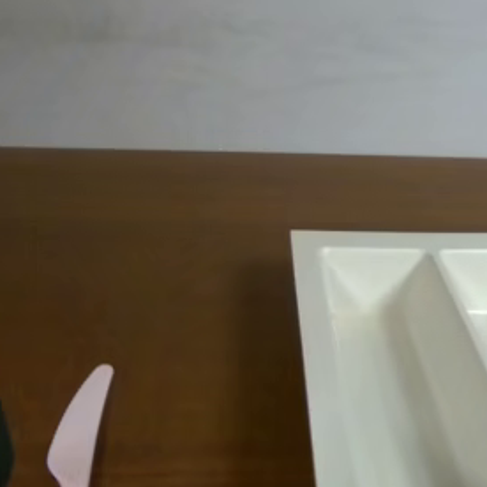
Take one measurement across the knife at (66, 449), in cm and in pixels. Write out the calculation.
True span ≈ 2.2 cm
Edges: (51, 446), (93, 454)
Span in the image = sqrt((93 - 51)^2 + (454 - 446)^2) = 43 px
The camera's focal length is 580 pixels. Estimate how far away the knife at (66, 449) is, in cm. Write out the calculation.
Distance from the camera = focal length * true span / span in the image = 580 * 2.2 / 43 = 29.7 cm
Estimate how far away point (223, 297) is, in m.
0.395
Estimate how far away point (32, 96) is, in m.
0.577
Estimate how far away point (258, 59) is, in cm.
57.2
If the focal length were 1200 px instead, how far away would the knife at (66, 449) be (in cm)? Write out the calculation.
Distance from the camera = focal length * true span / span in the image = 1200 * 2.2 / 43 = 61.4 cm
